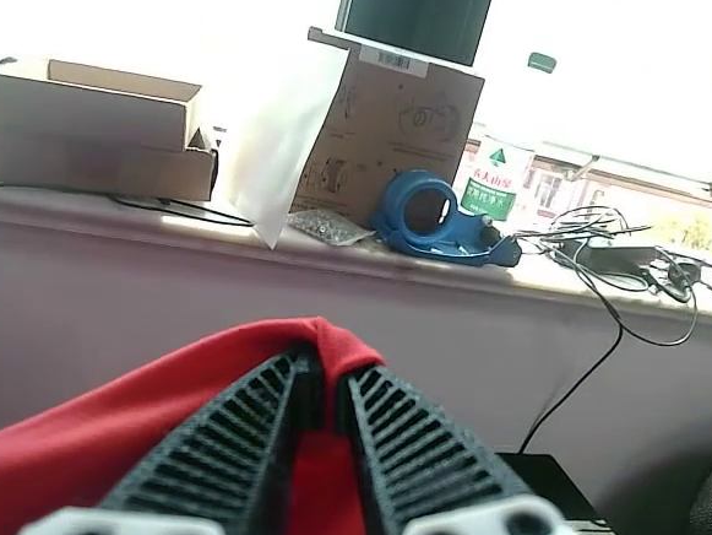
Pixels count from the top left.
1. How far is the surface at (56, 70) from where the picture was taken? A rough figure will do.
25 inches
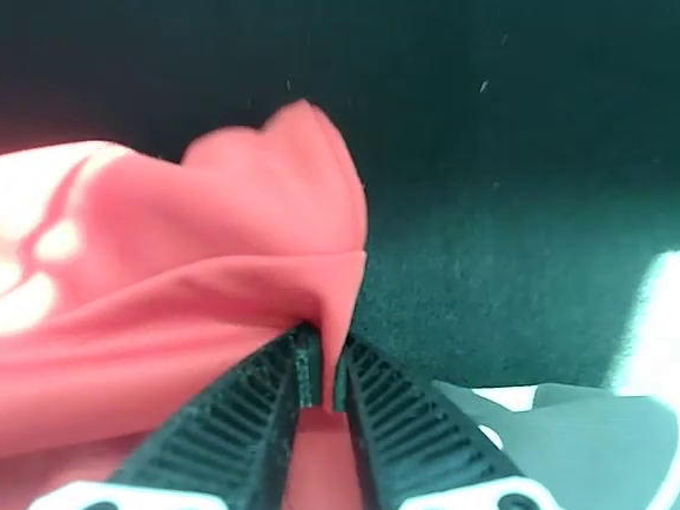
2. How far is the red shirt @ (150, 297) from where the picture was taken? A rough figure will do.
5 inches
